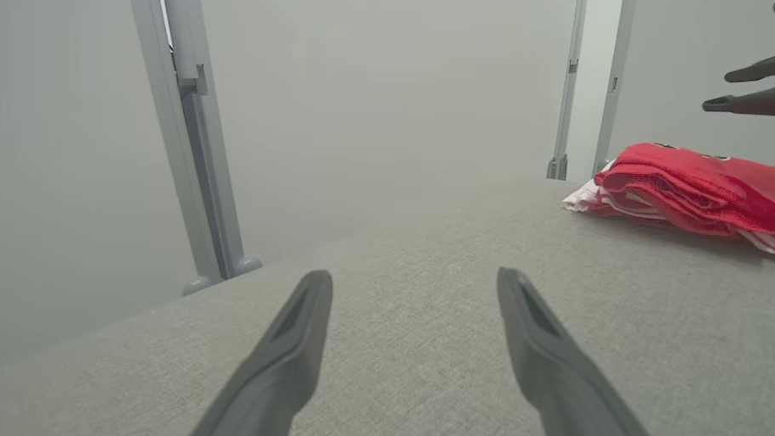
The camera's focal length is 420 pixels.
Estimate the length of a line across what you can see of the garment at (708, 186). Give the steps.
True span ≈ 6.5 cm
Edges: (697, 234), (716, 156)
Apparent span = √((716 - 697)² + (234 - 156)²) = 80 px
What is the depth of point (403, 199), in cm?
79.9
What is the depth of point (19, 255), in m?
0.398
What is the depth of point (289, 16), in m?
0.539
